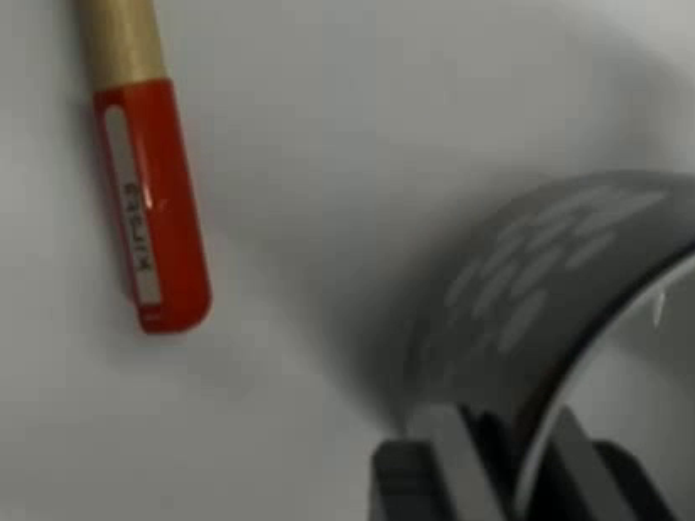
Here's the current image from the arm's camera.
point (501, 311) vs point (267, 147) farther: point (267, 147)
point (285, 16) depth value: 0.25 metres
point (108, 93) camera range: 0.23 metres
